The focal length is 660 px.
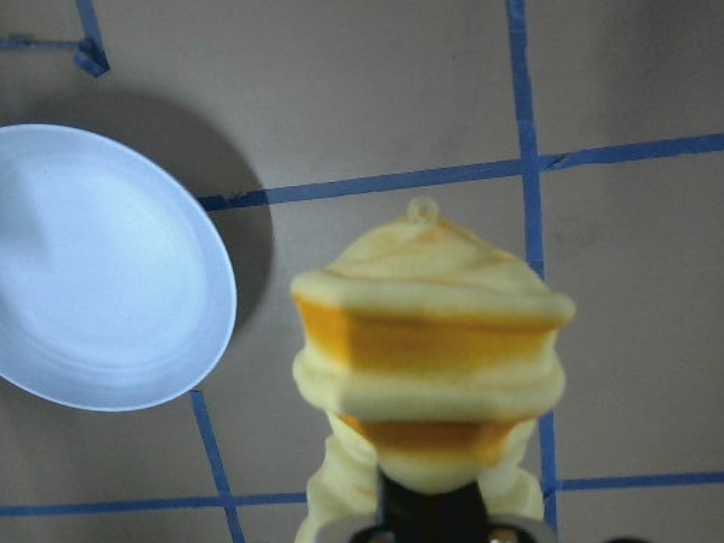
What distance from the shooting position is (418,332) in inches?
4.54

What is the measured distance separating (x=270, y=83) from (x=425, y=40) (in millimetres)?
94

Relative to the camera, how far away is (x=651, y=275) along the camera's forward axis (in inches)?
15.89

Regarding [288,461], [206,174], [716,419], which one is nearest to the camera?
[206,174]

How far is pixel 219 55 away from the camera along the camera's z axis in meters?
0.380

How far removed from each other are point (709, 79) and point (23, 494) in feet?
1.904

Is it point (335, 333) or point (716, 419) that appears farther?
point (716, 419)

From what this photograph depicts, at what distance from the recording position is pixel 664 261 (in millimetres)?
399

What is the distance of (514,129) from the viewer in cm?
37.7

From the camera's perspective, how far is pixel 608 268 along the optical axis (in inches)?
15.94

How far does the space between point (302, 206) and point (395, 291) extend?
30.2 centimetres

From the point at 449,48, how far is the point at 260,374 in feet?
0.833

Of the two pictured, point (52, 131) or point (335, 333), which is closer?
point (335, 333)

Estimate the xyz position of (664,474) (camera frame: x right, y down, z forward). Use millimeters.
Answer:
(213, 143, 462)

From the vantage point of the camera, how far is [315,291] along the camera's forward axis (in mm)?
122

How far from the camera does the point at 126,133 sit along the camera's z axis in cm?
40.6

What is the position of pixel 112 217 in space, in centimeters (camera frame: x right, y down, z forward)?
(-16.2, -3.5, 42.8)

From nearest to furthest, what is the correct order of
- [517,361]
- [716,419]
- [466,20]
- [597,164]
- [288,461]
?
[517,361] < [466,20] < [597,164] < [716,419] < [288,461]

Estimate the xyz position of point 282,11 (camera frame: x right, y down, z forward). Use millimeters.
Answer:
(-44, -146, 366)

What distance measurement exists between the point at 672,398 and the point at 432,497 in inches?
14.11

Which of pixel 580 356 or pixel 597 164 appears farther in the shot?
pixel 580 356

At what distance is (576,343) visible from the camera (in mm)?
428

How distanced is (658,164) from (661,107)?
33 mm
